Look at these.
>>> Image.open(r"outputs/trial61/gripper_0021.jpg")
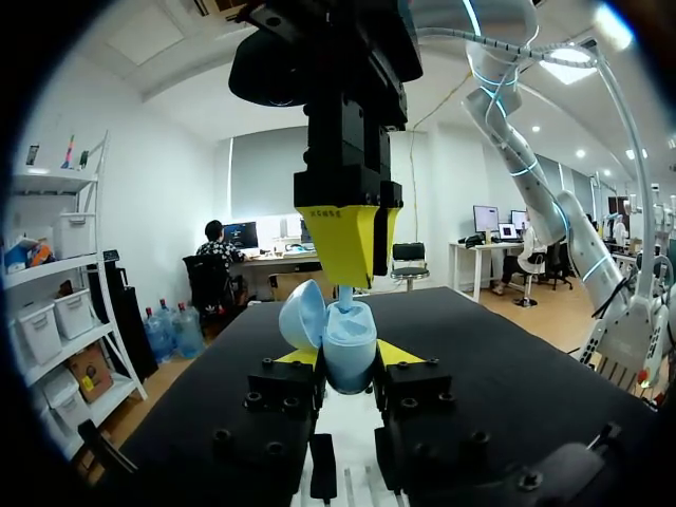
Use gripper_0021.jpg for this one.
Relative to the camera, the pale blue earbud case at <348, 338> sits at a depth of 0.3 feet.
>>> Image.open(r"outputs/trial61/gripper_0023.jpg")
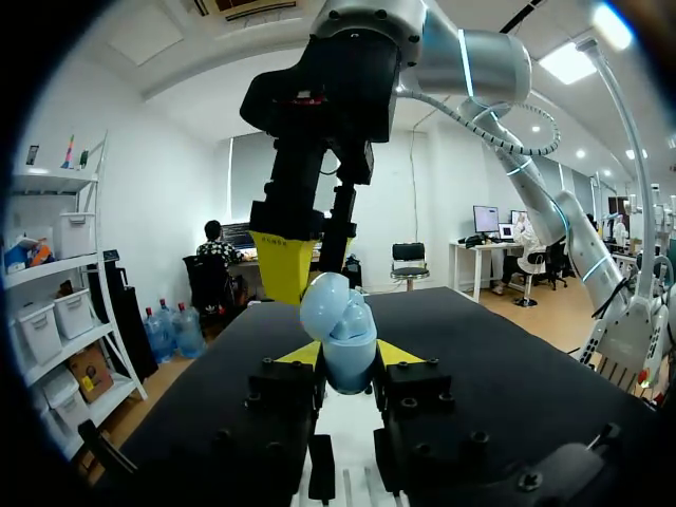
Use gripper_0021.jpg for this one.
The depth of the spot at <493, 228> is 8.2 feet.
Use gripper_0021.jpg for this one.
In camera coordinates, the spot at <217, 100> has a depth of 5.3 feet.
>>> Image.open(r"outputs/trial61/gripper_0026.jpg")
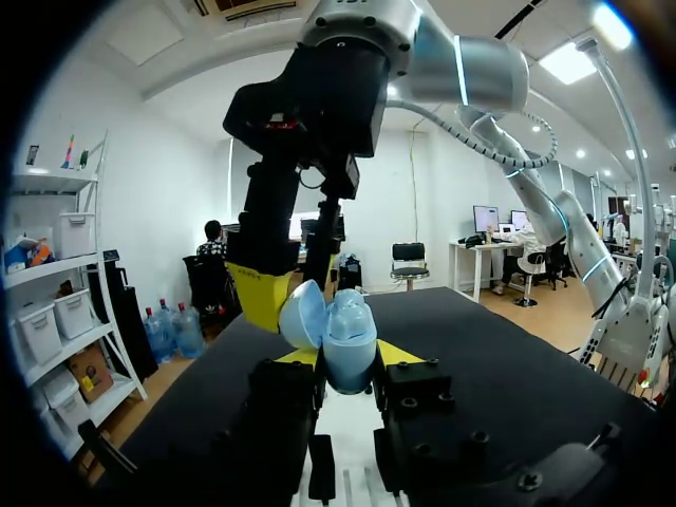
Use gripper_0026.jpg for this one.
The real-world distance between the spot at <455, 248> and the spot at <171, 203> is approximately 11.4 feet.
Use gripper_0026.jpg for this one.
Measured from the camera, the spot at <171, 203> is 6.0 feet away.
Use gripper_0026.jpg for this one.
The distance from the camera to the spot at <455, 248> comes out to 8.6 feet.
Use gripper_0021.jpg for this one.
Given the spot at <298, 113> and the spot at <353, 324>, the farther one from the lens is the spot at <298, 113>.
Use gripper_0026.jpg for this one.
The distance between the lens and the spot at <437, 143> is 8.7 feet.
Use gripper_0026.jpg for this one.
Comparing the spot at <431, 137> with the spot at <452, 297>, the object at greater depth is the spot at <431, 137>.
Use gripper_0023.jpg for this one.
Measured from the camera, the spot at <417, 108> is 7.4 feet away.
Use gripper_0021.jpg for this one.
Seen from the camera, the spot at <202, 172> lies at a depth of 7.9 feet.
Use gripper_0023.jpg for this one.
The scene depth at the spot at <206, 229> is 6.3 feet.
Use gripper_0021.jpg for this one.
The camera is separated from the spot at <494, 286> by 8.4 feet.
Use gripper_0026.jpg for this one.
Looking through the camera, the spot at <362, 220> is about 9.3 feet away.
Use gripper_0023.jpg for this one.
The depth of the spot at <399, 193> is 9.4 feet.
